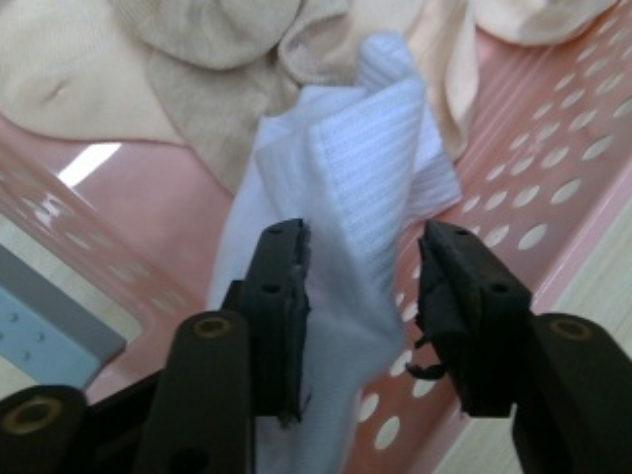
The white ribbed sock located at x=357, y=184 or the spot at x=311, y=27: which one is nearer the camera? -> the white ribbed sock located at x=357, y=184
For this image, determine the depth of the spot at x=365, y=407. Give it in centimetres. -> 12.3cm
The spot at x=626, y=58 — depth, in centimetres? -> 13.7cm
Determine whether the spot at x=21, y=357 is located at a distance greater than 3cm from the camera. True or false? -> true
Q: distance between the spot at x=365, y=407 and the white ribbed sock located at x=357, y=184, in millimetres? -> 63mm
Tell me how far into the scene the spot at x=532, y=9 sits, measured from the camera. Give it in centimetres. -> 18.0cm
